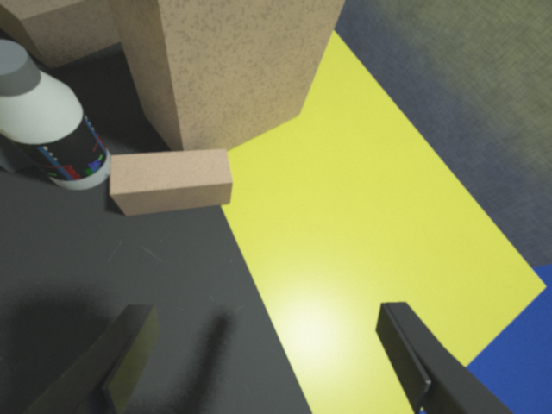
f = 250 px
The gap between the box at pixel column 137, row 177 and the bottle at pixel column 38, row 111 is 1.7 cm.
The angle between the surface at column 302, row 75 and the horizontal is 90°.
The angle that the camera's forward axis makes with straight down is 28°.
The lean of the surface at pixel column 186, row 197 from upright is 0°.
